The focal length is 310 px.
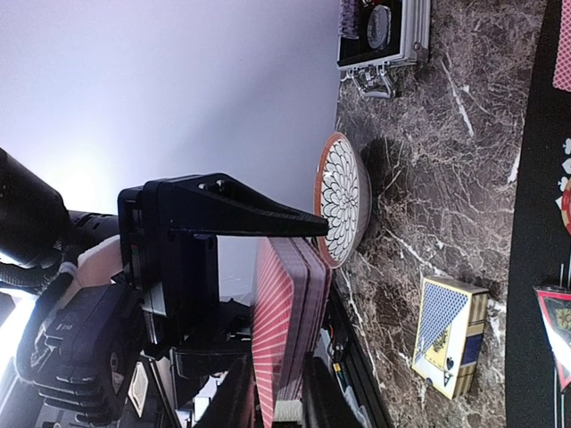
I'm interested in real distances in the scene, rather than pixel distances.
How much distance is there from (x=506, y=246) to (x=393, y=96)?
0.736 feet

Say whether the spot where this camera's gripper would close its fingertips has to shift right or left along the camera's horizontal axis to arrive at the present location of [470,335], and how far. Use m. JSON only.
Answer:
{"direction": "right", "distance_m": 0.142}

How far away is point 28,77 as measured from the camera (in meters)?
0.470

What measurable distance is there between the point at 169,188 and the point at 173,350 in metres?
0.096

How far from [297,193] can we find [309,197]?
0.028m

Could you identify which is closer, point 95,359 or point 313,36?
point 95,359

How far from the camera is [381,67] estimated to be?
30.5cm

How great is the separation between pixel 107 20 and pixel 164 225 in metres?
0.584

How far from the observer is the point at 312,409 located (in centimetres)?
6.1

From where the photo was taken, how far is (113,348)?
0.085 m

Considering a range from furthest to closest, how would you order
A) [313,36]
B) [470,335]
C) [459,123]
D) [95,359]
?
[313,36], [459,123], [470,335], [95,359]

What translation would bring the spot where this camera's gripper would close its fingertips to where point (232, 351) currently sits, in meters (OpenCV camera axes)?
(-0.024, 0.021, 0.058)

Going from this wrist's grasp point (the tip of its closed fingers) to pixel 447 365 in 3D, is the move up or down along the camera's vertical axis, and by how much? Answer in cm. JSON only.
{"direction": "down", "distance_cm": 6.6}

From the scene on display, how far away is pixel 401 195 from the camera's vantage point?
1.067 ft

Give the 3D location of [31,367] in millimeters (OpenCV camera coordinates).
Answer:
(-80, 50, 68)

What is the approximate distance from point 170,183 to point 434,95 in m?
0.252

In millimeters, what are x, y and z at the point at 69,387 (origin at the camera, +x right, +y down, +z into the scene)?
(-61, 50, 65)

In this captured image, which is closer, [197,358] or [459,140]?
[197,358]

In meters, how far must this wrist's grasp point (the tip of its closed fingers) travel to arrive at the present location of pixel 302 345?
0.012

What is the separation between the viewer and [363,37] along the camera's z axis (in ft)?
1.200

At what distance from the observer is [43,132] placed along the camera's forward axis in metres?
0.524

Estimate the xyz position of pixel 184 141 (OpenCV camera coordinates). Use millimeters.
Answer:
(-186, -146, 579)

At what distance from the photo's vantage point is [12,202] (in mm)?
119

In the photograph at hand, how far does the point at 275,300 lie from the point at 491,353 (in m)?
0.183

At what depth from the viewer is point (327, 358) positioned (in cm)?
53.1

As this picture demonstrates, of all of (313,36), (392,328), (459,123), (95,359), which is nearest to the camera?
(95,359)
